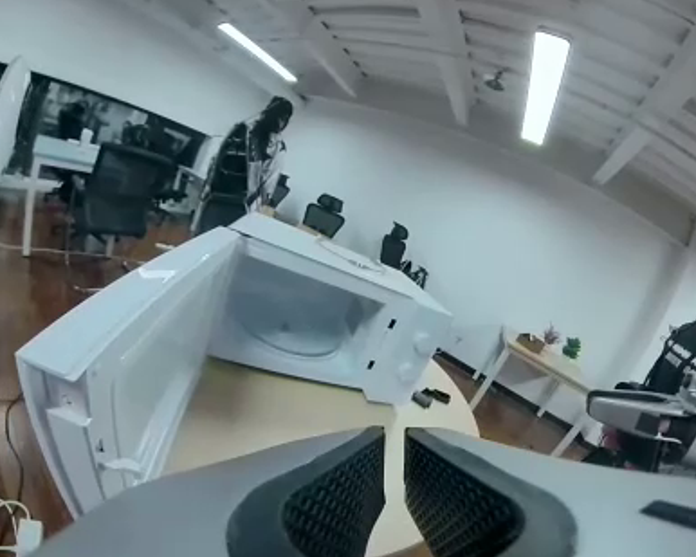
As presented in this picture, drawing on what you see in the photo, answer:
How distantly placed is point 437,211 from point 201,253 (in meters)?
3.077

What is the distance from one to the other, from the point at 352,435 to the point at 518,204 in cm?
319.7

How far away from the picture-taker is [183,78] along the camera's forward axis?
300.1cm

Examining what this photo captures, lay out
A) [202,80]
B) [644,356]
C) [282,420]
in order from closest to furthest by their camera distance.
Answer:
[282,420] < [644,356] < [202,80]

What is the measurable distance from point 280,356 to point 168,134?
4.355m

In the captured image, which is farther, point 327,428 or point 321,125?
point 321,125

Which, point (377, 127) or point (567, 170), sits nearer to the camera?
point (567, 170)

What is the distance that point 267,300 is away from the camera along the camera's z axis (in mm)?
676

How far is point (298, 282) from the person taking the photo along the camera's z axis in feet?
2.358

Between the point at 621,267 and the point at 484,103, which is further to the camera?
the point at 484,103

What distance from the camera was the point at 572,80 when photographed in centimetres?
150.1

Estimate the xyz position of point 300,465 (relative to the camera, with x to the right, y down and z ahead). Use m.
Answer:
(-0.017, 0.057, 0.074)

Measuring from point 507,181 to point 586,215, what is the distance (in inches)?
37.45

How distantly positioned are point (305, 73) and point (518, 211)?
3.698 m

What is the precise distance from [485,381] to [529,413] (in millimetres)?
1108

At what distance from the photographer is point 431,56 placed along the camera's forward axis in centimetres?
230.9

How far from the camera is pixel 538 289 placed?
2.463m

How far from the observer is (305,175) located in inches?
155.55

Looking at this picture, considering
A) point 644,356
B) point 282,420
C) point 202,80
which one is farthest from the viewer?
point 202,80

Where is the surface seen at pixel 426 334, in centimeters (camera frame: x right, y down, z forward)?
(15.6, 11.2, 52.1)

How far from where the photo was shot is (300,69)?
12.000 ft

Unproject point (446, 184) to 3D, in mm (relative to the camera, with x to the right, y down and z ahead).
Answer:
(1117, -1116, 2964)

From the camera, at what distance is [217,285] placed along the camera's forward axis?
401mm
